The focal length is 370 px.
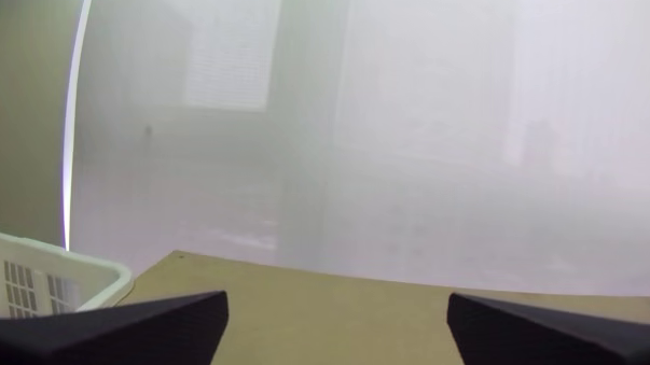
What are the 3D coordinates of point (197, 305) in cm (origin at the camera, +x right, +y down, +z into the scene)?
(-3.2, 3.0, 8.5)

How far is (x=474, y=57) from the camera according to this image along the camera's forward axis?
624 millimetres

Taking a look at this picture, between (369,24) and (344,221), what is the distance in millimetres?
367

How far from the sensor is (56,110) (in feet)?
2.299

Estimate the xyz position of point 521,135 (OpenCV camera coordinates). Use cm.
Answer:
(37.3, -9.6, 63.7)

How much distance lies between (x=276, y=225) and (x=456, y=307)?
1.989 feet

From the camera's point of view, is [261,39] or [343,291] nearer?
[343,291]

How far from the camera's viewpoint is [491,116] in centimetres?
63.8

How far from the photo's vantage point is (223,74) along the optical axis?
659 millimetres

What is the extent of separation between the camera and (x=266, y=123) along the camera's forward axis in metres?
0.667

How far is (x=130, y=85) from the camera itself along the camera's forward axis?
67.5cm

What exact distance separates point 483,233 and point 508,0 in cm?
46.5

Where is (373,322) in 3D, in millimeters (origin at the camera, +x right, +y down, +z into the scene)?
(51, 147, 369)

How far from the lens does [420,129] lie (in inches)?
25.62

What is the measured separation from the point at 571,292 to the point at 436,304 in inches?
19.14

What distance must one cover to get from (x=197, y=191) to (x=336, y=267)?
306 mm

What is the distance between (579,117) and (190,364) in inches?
31.15

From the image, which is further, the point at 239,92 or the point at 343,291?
the point at 239,92

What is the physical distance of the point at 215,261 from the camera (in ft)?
1.564

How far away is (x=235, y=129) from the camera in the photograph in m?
0.672

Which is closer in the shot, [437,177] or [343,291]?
[343,291]
